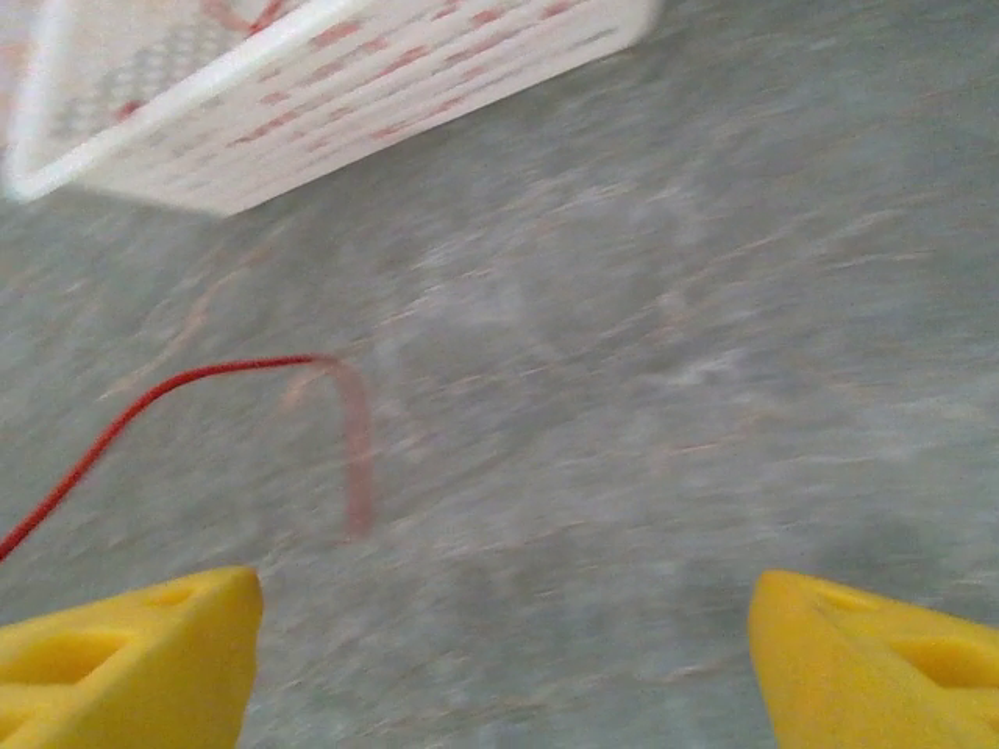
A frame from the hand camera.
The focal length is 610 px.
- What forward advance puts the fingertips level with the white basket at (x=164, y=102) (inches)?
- 7.3 in.
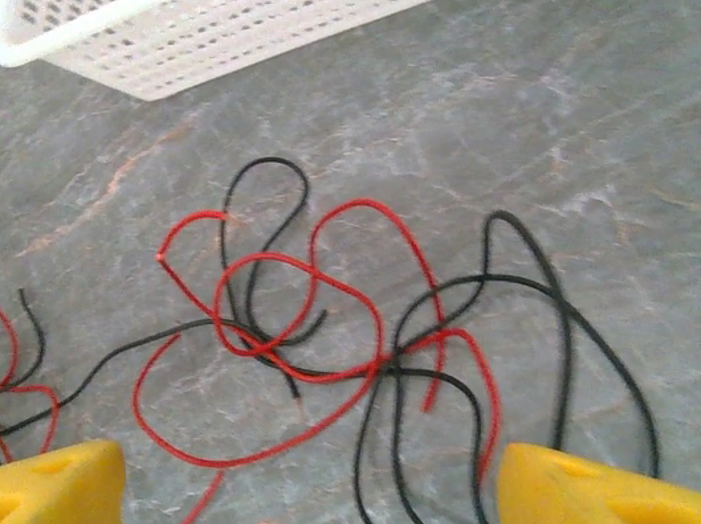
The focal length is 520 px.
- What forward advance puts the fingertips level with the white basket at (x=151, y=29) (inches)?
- 9.9 in.
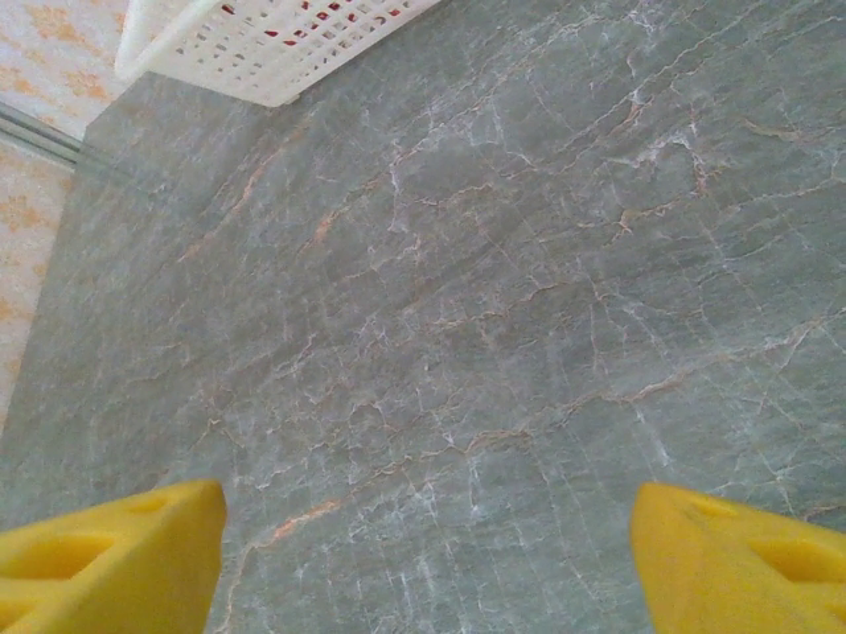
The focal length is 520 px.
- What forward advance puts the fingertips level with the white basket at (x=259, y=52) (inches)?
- 11.7 in.
